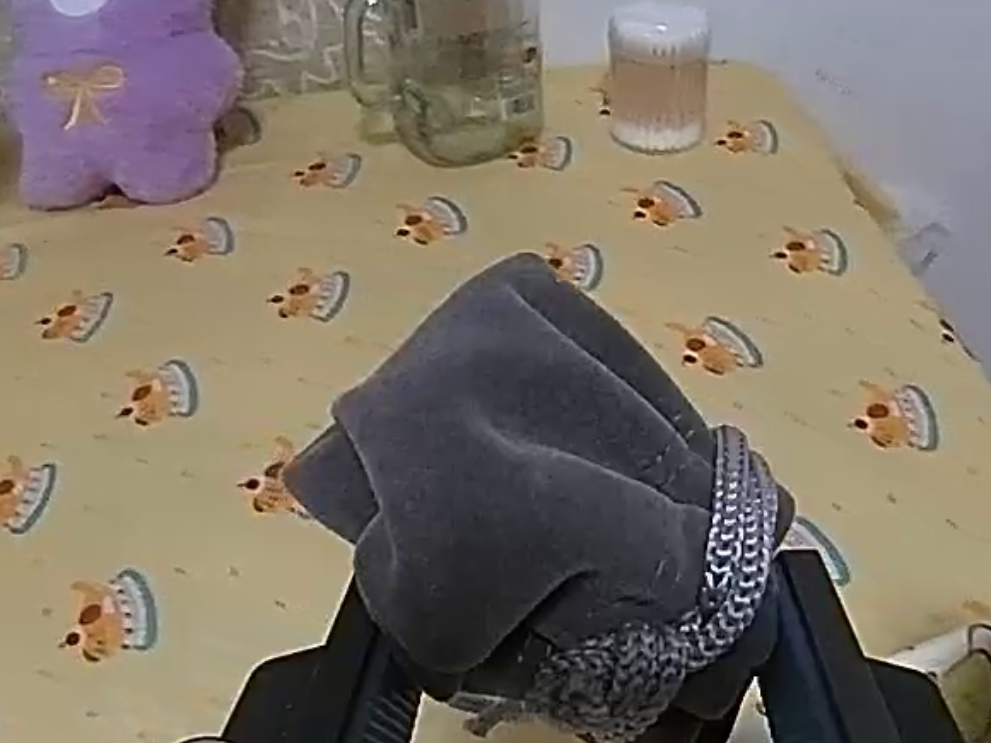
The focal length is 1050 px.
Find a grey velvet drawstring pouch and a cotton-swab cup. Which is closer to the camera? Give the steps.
Grey velvet drawstring pouch: at (540, 508), depth: about 9.9 cm
Cotton-swab cup: at (660, 81), depth: about 55.0 cm
Depths: 9.9 < 55.0
Closer to the camera: grey velvet drawstring pouch
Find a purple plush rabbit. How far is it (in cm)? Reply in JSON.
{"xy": [113, 29], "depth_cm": 48.6}
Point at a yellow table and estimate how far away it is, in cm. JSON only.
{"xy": [164, 371], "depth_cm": 42.4}
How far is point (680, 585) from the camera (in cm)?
10.4
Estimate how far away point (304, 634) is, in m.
0.321
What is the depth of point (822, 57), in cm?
69.9
